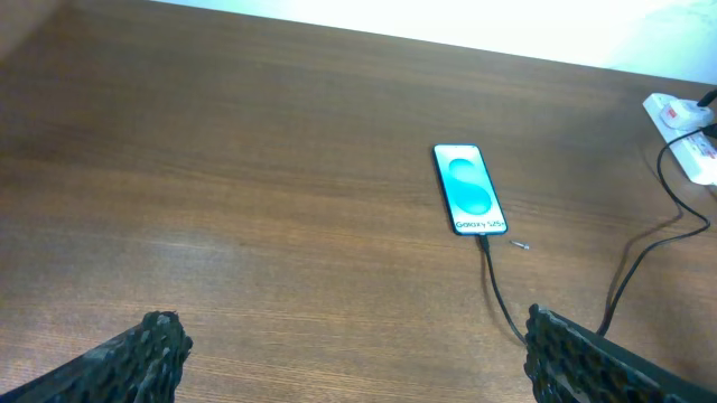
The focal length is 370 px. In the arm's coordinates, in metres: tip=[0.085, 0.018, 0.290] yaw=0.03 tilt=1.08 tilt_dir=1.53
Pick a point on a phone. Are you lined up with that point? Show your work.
Phone: pixel (468, 191)
Spot straight below the gripper: below the picture
Offset right in the picture ~ 0.196 m
Offset up in the picture ~ 0.282 m
Picture right, in the arm's axes = (cos(yaw), sin(yaw)) = (cos(0.03), sin(0.03)) = (1.000, 0.030)
Picture up, in the arm's axes = (-sin(yaw), cos(yaw)) = (-0.030, 1.000)
Move = offset right * picture right + offset up * picture up = 0.196 * (1.000, 0.030) + 0.282 * (-0.030, 1.000) = (0.188, 0.288) m
Target = tip + move = (0.085, 0.018) + (0.188, 0.288) = (0.273, 0.306) m
Distance to move = sqrt(0.188**2 + 0.288**2) = 0.344 m
Lined up (within 0.02 m)? 0.344 >= 0.02, so no
